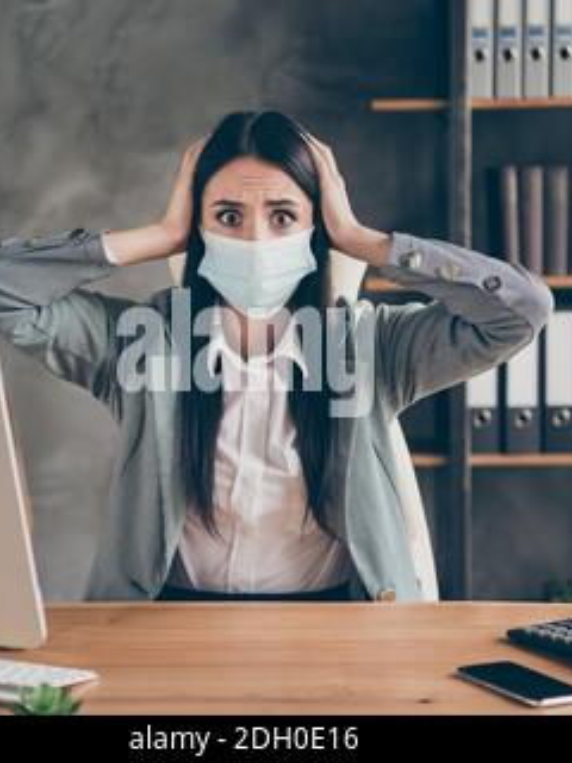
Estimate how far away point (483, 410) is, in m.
2.953
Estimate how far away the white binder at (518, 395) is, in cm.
293.9
